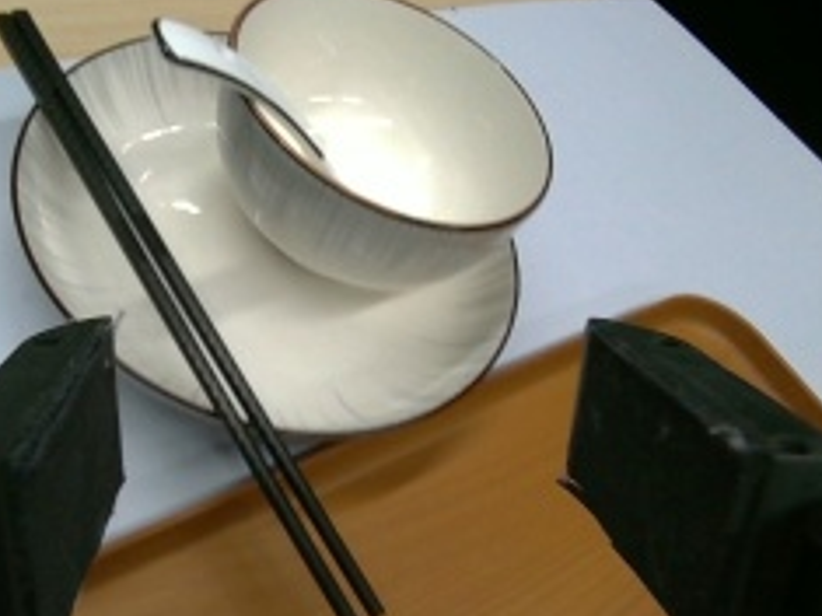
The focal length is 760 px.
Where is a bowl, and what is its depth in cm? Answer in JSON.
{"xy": [358, 61], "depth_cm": 28.3}
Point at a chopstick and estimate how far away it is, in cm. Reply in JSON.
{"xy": [194, 334], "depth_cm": 22.0}
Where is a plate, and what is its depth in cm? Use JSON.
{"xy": [358, 358], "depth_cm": 27.0}
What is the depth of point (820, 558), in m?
0.07
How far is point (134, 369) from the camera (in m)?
0.21
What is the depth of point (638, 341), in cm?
9.2
